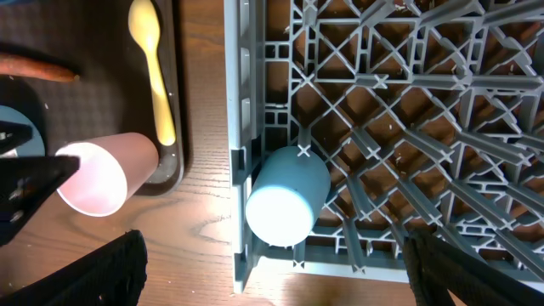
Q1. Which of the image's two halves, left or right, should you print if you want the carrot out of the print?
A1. Right.

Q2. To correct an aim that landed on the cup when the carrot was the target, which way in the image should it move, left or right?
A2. Left.

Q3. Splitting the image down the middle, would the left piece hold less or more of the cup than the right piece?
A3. More.

